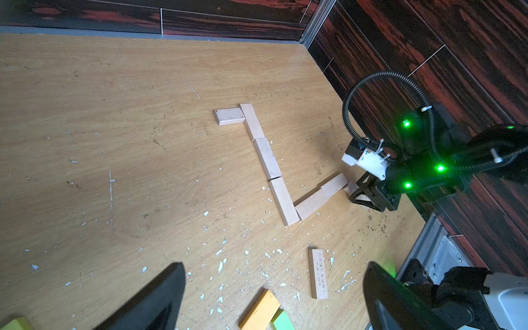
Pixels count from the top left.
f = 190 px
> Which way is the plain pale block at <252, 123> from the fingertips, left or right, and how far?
Estimate: 41 millimeters to the left.
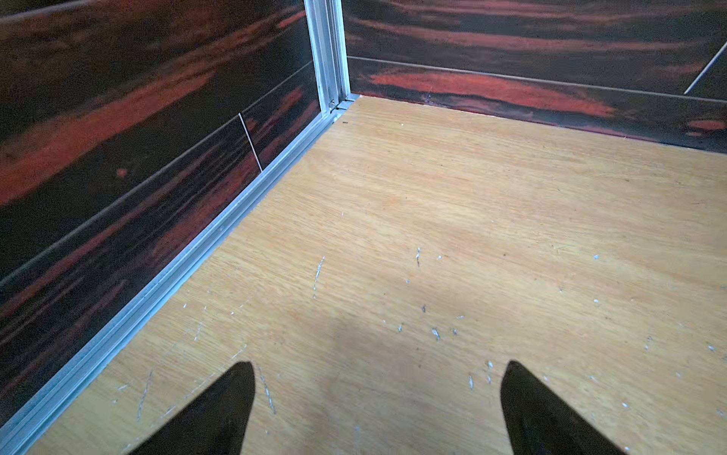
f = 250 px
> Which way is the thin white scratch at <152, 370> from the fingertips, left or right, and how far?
Estimate: 147 millimeters to the left.
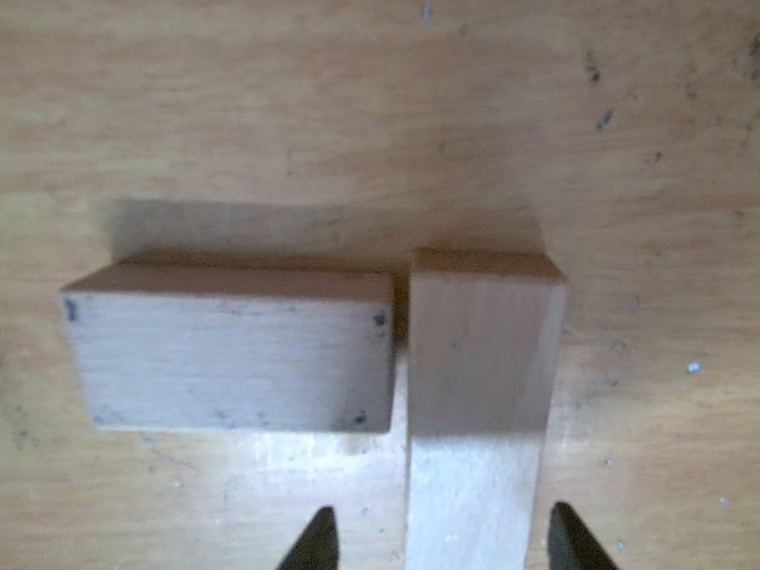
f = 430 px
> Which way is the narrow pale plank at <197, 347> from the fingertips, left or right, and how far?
Estimate: 45 millimeters to the left.
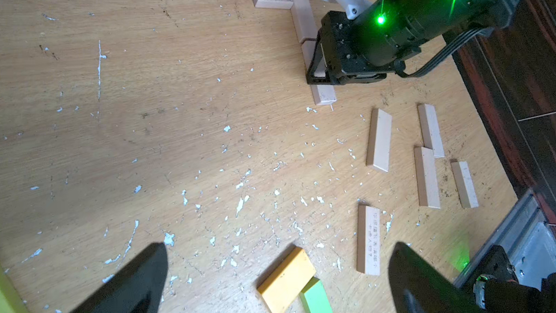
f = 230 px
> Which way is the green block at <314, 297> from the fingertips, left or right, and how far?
Estimate: 44 millimeters to the right.
